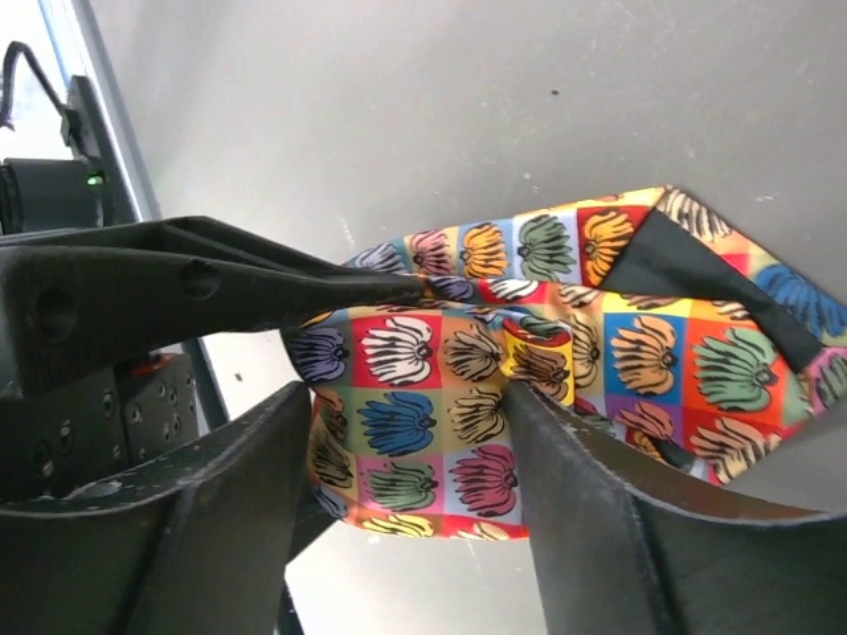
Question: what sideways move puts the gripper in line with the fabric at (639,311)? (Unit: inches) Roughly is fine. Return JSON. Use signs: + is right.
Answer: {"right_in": 2}

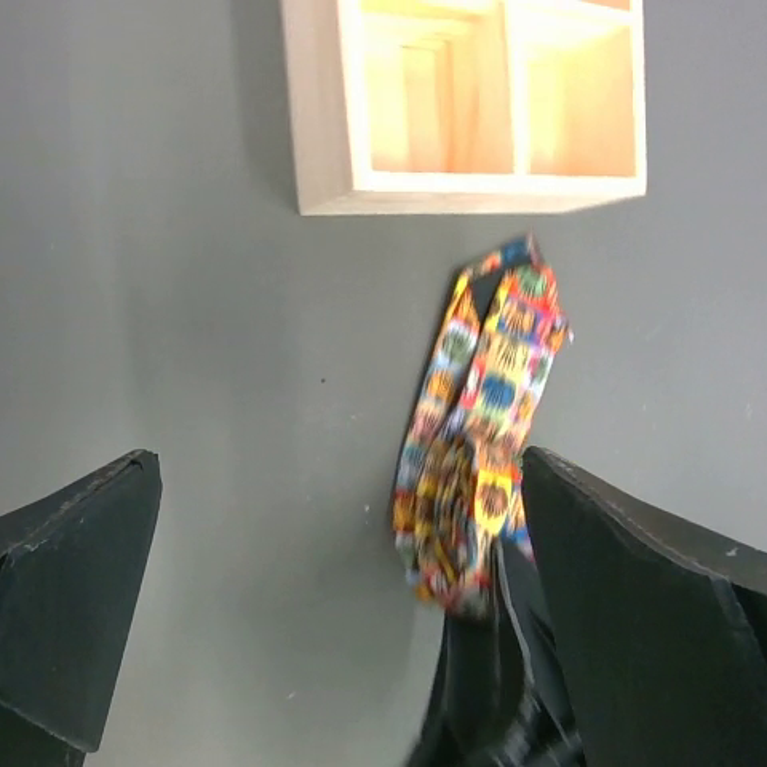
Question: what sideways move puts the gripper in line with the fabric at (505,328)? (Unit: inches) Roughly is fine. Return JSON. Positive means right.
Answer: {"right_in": 3}

